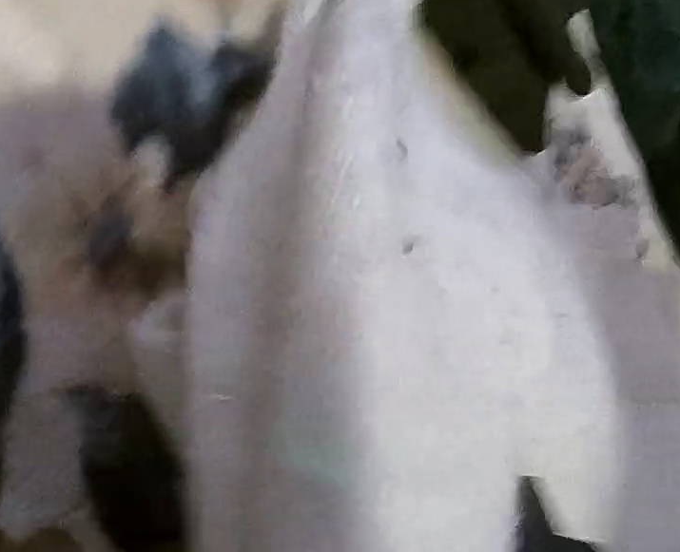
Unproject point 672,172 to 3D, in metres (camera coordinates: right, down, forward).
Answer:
(0.306, -0.105, 0.475)

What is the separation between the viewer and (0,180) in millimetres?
123

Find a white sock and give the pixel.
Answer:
[390, 301]

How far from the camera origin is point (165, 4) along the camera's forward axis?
0.559 feet

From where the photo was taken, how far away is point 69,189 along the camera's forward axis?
5.40 inches

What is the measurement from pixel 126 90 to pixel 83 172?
30mm

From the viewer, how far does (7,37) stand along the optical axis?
5.11 inches

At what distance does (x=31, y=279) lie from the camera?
0.412ft

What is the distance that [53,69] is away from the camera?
13.9 centimetres

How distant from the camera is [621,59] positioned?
438 mm

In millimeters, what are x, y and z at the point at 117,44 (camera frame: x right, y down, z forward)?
(-67, -70, 156)

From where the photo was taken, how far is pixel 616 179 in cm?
39.4
